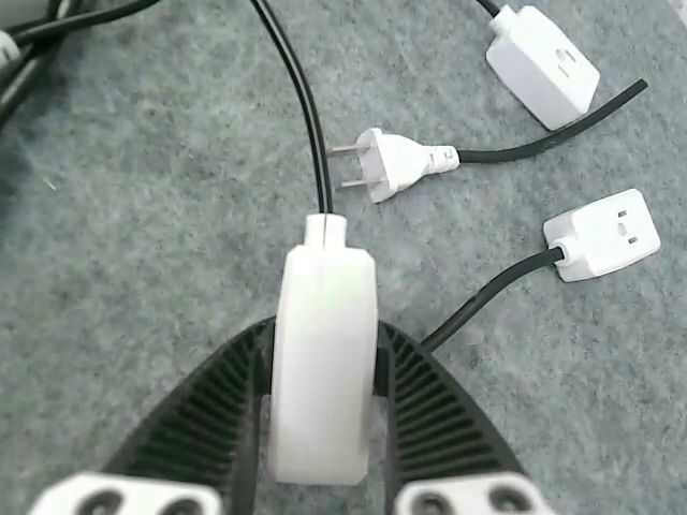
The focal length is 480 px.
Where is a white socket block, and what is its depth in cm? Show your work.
Pixel: (323, 279)
Edges: (315, 483), (334, 215)
Apparent size = √((334 - 315)² + (483 - 215)²) = 269 px
Physical size ≈ 6.5 cm
Distance from the camera = focal length · physical size / apparent size = 480 · 6.5 / 269 = 11.6 cm
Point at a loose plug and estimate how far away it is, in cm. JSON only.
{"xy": [385, 163], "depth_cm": 16.3}
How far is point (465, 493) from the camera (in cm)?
7.5
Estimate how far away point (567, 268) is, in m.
0.201
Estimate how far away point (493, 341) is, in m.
0.183
